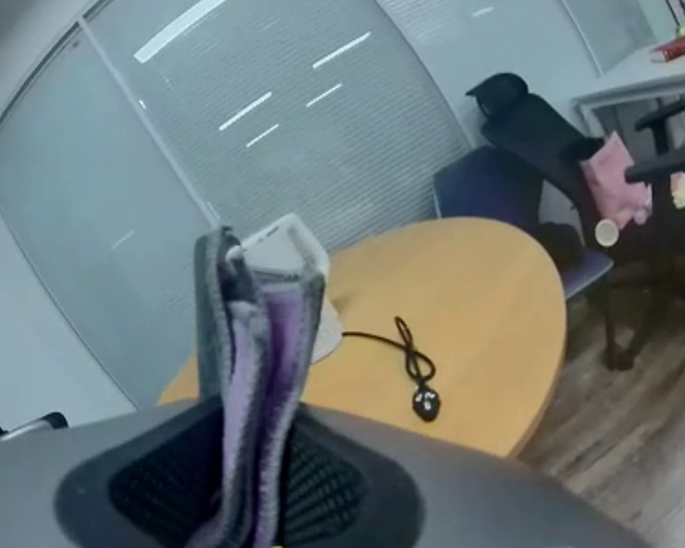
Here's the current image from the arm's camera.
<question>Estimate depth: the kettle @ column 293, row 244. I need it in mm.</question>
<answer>521 millimetres</answer>
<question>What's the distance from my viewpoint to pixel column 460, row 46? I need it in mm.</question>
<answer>1008 millimetres</answer>
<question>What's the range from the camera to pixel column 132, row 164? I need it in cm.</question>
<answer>88.3 centimetres</answer>
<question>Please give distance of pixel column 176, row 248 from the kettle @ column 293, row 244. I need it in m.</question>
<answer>0.792 metres</answer>
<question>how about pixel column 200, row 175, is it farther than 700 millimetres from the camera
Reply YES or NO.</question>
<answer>YES</answer>
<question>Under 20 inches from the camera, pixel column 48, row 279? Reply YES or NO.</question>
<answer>NO</answer>
